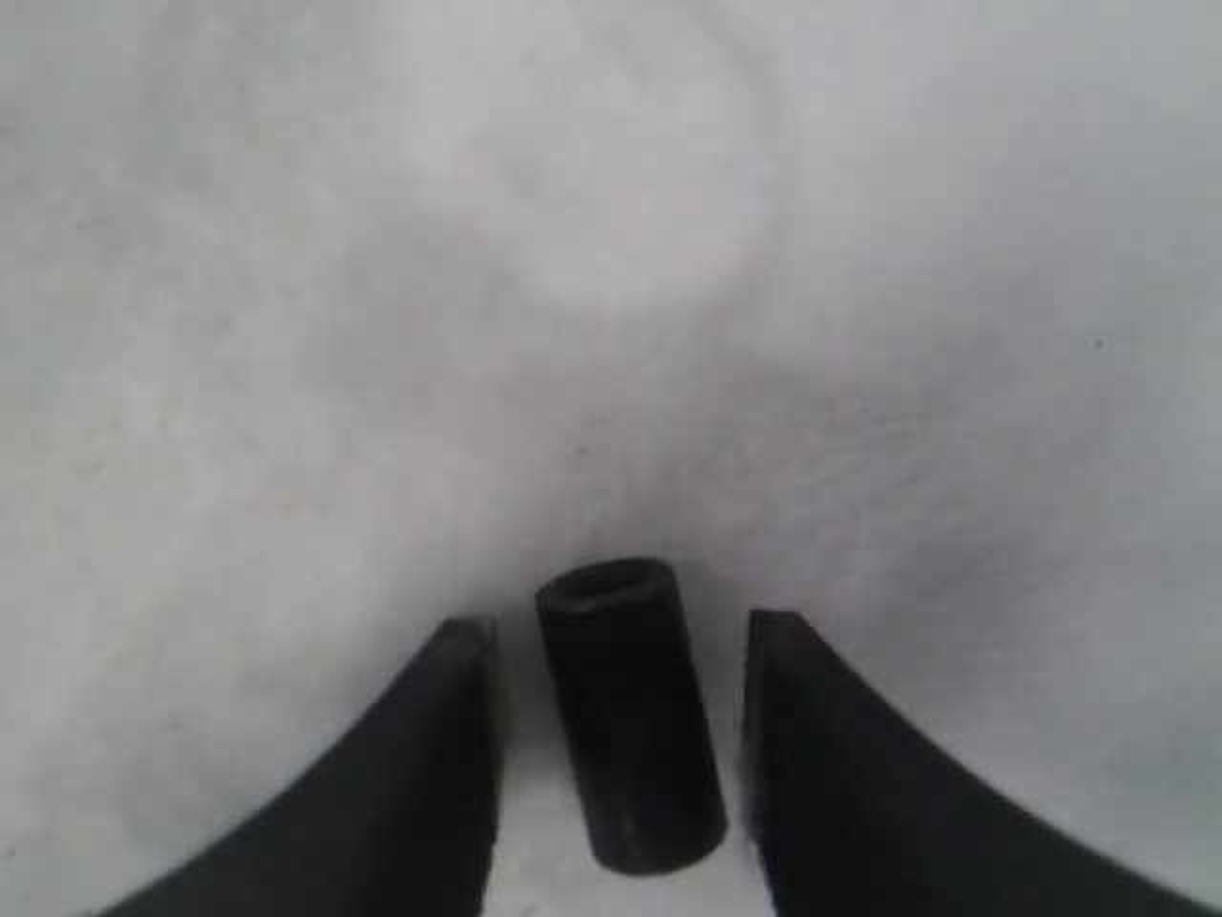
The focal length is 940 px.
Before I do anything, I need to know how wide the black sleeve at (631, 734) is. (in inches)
Approx. 0.7 inches.
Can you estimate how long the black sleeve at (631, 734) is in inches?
Approx. 1.5 inches.
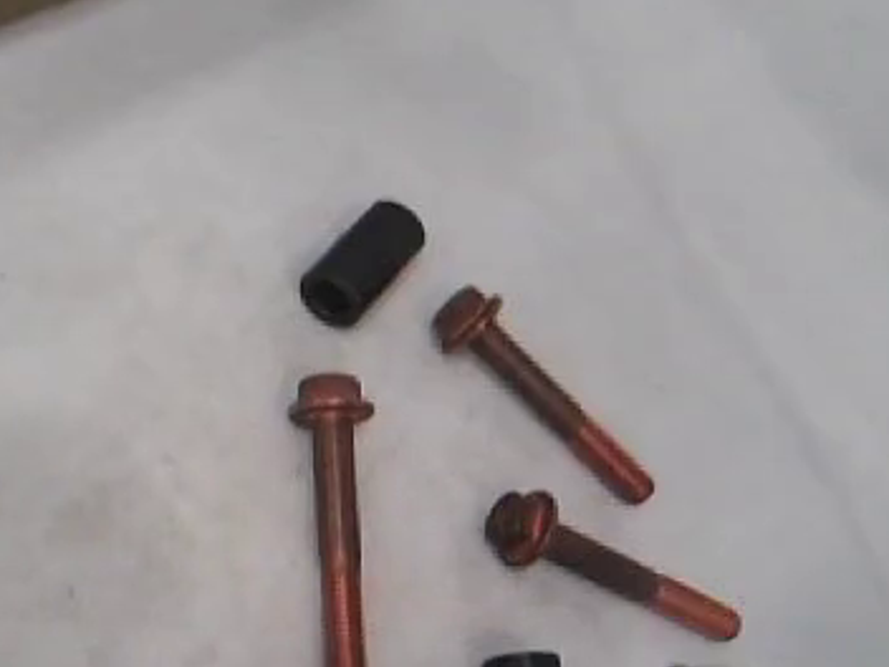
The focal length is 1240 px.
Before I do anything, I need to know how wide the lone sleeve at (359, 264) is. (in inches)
Approx. 0.7 inches.
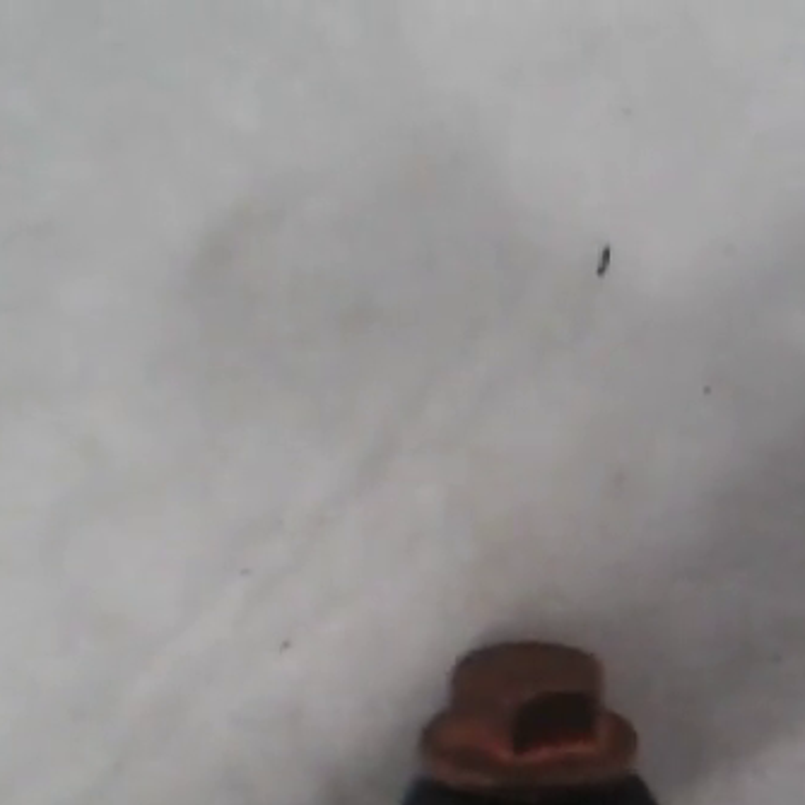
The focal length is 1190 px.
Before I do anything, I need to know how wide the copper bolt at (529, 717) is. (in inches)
Approx. 0.7 inches.
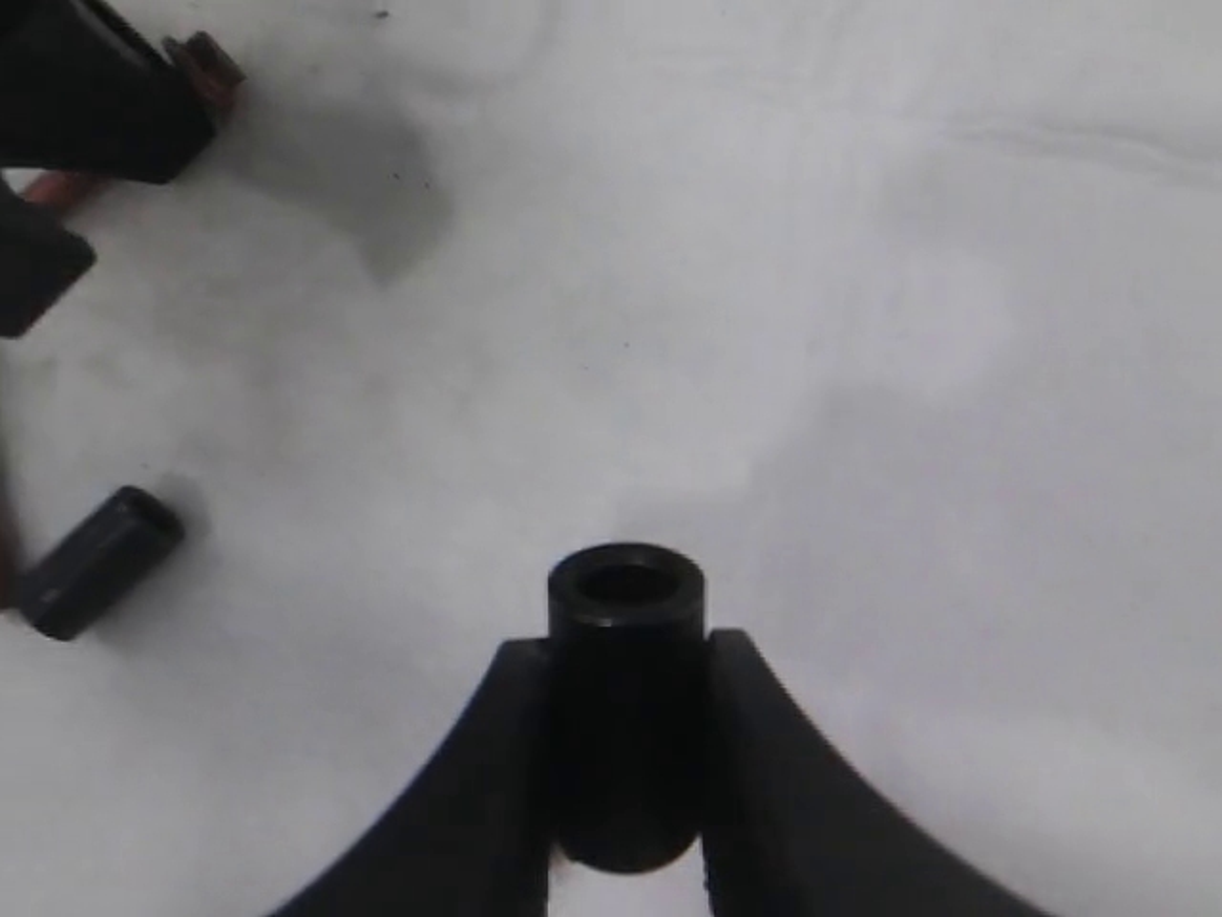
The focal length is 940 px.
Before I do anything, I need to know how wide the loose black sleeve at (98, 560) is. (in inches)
Approx. 0.7 inches.
